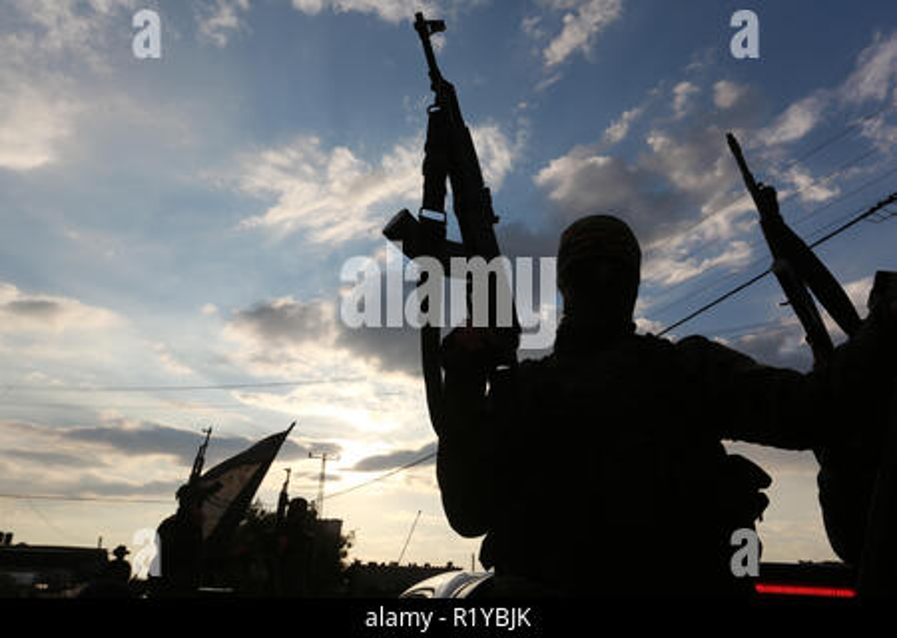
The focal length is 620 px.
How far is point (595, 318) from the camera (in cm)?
164.0
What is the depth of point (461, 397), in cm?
146.7
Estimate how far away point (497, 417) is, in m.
1.528
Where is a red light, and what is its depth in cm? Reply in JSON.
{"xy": [804, 591], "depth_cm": 181.8}
